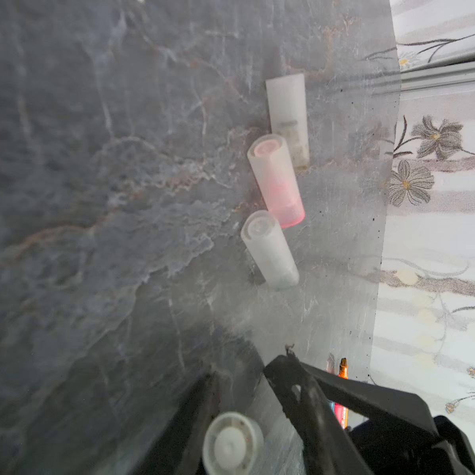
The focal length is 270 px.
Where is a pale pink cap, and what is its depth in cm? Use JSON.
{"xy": [269, 159], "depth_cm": 9.8}
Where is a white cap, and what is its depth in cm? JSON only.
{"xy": [232, 444], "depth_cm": 7.9}
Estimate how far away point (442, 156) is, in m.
0.58
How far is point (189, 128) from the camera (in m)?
0.08
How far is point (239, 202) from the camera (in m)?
0.10
